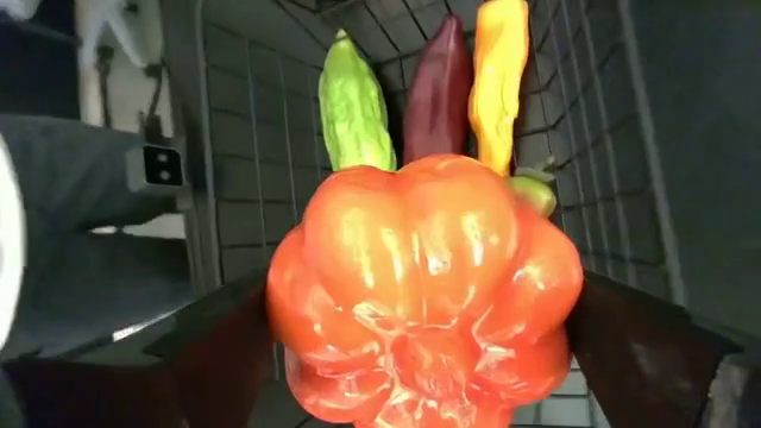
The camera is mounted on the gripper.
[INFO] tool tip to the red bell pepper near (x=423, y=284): 0.031m
